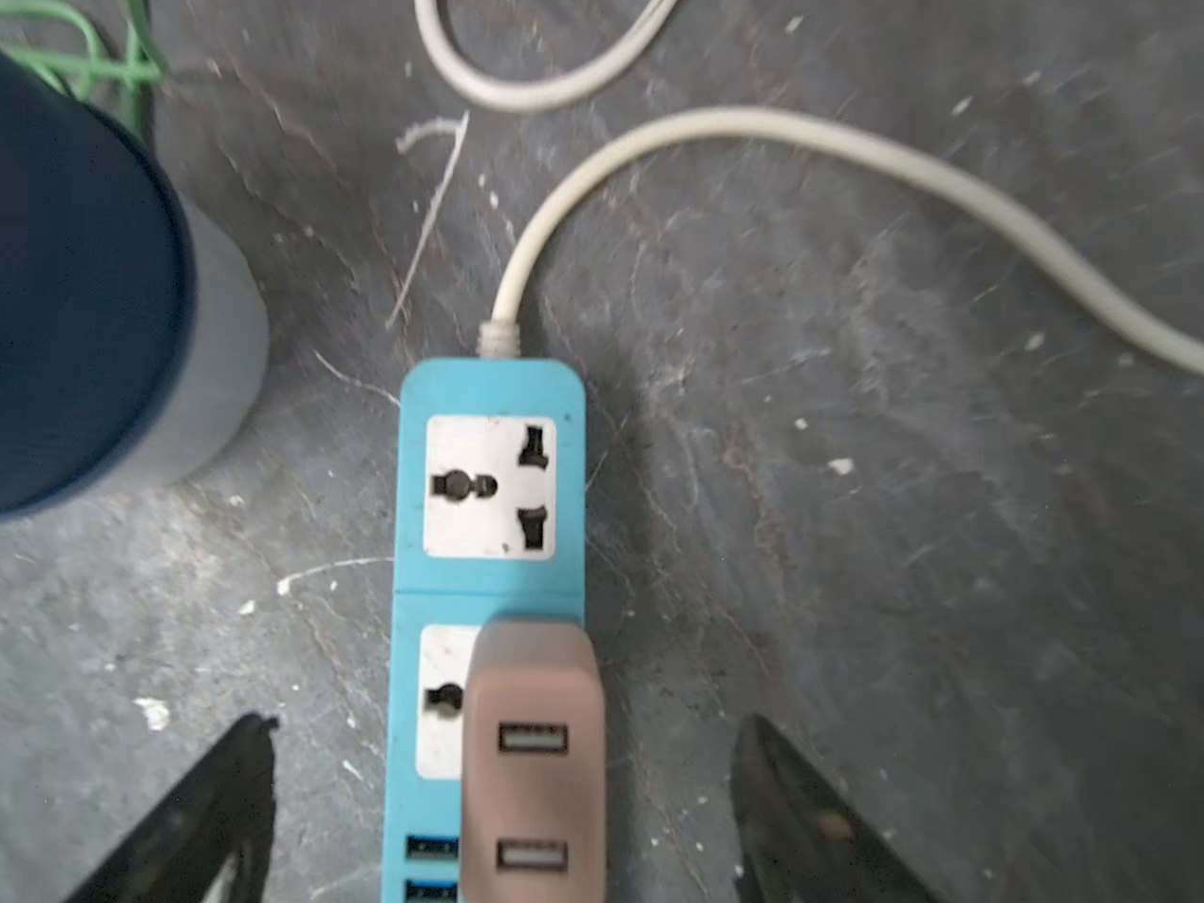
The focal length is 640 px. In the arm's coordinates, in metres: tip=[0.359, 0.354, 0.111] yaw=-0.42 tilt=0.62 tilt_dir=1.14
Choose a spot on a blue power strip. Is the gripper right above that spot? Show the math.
Blue power strip: pixel (452, 594)
Spot straight below the gripper: (514, 708)
Offset right in the picture ≈ -0.015 m
Offset up in the picture ≈ 0.011 m
Picture right, in the arm's axes = (cos(yaw), sin(yaw)) = (cos(-0.42), sin(-0.42)) = (0.913, -0.408)
Picture up, in the arm's axes = (-sin(yaw), cos(yaw)) = (0.408, 0.913)
Move = offset right · picture right + offset up · picture up = -0.015 · (0.913, -0.408) + 0.011 · (0.408, 0.913) = (-0.009, 0.016) m
New position = tip + move = (0.359, 0.354) + (-0.009, 0.016) = (0.350, 0.370) m
Distance to move = √((-0.009)² + 0.016²) = 0.018 m
Lined up (within 0.02 m)? 0.018 < 0.02, so yes
